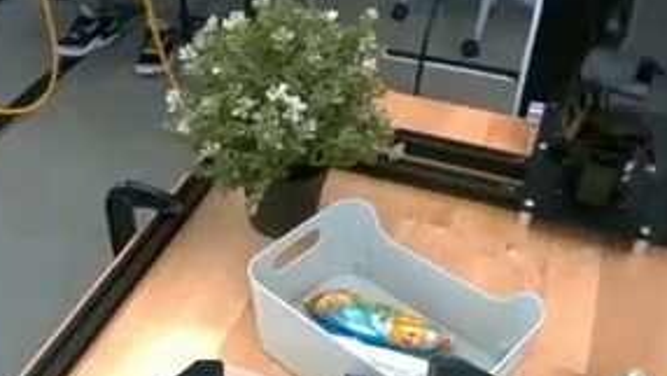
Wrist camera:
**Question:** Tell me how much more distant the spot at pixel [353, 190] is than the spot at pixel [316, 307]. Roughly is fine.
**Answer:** Approx. 16 centimetres

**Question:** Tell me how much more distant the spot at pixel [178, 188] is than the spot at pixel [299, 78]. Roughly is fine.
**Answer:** Approx. 14 centimetres

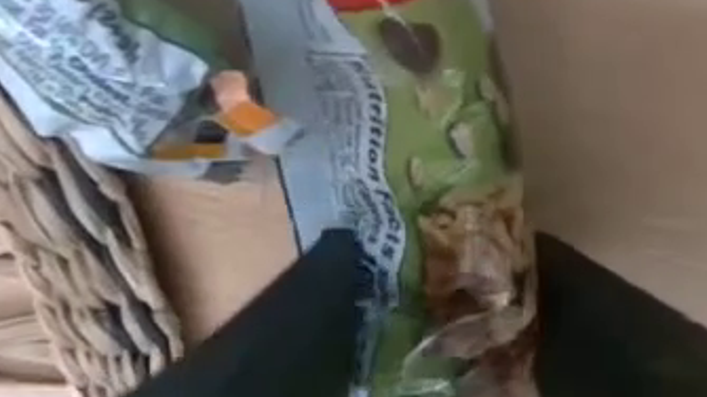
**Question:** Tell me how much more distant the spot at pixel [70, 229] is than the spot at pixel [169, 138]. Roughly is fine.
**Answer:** Approx. 3 centimetres

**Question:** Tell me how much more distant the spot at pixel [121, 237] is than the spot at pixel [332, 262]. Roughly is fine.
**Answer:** Approx. 3 centimetres

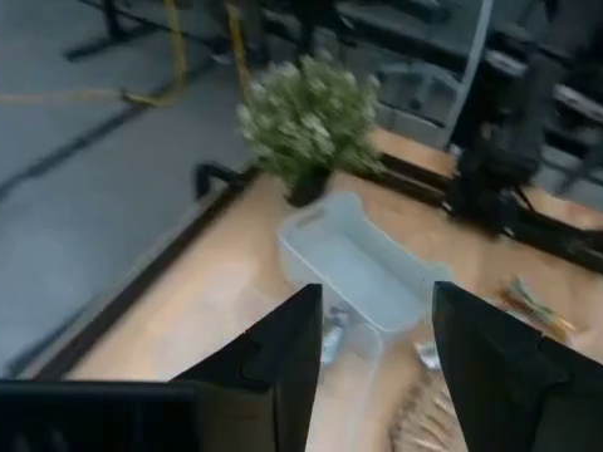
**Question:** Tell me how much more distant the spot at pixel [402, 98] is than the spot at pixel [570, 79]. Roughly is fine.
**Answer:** Approx. 267 centimetres

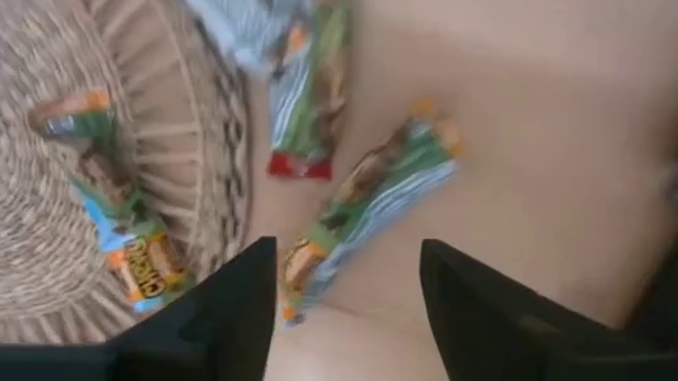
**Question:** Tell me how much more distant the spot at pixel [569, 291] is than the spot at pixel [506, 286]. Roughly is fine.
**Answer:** Approx. 14 centimetres

